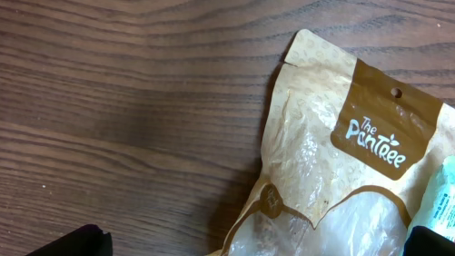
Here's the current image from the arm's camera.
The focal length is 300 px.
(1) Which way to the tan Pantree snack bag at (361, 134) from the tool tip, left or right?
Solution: right
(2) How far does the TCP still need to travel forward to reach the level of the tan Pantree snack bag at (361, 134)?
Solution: 9.4 centimeters
